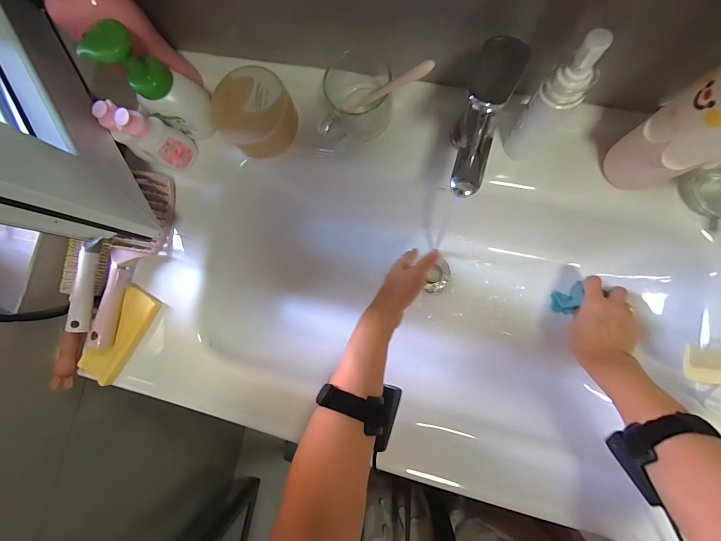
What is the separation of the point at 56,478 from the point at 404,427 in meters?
0.583

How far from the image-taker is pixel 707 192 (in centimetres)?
40.0

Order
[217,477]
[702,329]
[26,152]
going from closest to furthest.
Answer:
1. [26,152]
2. [702,329]
3. [217,477]

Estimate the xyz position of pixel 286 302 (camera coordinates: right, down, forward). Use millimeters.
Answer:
(-121, 53, 534)

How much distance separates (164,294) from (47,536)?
482mm

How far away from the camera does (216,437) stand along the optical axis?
3.493 ft

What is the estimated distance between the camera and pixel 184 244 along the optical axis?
47.3 cm

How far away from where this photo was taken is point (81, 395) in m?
0.545

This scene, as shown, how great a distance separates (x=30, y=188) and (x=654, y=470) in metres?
0.593

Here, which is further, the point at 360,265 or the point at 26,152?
the point at 360,265

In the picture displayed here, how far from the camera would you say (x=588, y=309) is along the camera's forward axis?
0.426 m

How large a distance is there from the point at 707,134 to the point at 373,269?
416mm

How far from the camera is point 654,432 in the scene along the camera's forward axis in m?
0.304

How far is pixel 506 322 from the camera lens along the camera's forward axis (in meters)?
0.518

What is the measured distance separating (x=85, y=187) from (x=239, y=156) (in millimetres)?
192

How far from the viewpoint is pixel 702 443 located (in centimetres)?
27.9

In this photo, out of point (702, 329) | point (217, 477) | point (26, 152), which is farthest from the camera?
point (217, 477)

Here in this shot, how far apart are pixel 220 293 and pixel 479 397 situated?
1.361 feet

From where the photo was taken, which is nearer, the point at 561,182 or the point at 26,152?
the point at 26,152

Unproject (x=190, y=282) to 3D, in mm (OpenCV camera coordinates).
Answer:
(-246, 17, 472)

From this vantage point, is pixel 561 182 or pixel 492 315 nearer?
pixel 561 182

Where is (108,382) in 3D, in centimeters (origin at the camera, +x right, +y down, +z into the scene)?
(-34.7, 15.5, 44.9)

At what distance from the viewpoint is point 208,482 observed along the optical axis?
1041 mm
